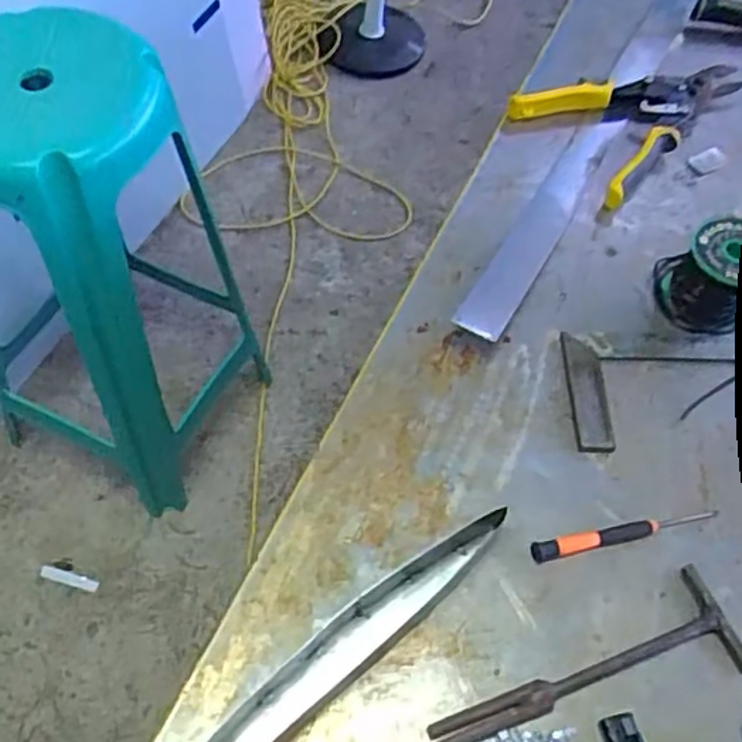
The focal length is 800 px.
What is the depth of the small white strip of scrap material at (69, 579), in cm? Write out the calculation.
Endpoints: (40, 569), (98, 587)
Actual span: about 10.4 cm
Span in the image = sqrt((98 - 40)^2 + (587 - 569)^2) = 61 px
Depth = focal length * actual span / span in the image = 800 * 10.4 / 61 = 136.4 cm
